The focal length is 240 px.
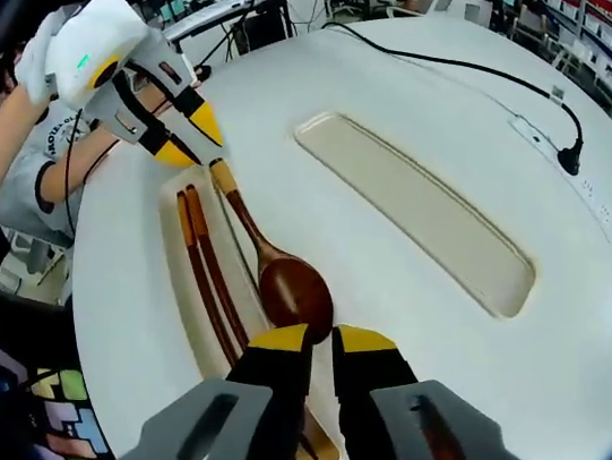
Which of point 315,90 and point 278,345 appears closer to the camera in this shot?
point 278,345

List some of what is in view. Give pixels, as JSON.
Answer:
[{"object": "power cable", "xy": [463, 64]}]

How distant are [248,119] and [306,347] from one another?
24.4 cm

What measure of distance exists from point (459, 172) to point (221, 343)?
0.730ft

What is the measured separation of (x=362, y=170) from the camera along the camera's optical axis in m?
0.18

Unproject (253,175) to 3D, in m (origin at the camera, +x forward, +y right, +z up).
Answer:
(0.202, -0.046, 0.048)

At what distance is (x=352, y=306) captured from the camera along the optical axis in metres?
0.14

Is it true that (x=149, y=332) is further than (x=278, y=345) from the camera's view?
Yes

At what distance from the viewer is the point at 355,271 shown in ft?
0.48

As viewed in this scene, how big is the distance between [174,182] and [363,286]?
183 mm

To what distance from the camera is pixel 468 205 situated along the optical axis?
15.0 centimetres

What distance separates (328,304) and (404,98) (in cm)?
23.5

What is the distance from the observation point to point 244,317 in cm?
14.3

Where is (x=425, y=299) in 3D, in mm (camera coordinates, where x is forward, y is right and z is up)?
(130, 73, -44)

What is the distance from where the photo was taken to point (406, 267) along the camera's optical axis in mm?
142

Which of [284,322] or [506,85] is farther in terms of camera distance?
[506,85]

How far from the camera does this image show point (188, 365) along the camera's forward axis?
5.28 inches

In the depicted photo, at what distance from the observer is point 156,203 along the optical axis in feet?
0.70
